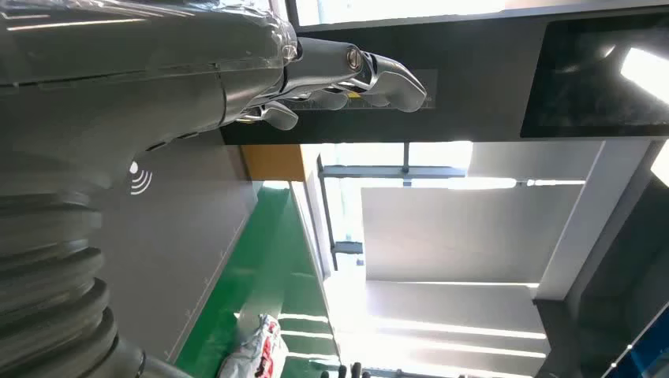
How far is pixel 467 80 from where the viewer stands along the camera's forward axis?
1.336 ft

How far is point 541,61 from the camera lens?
387 mm
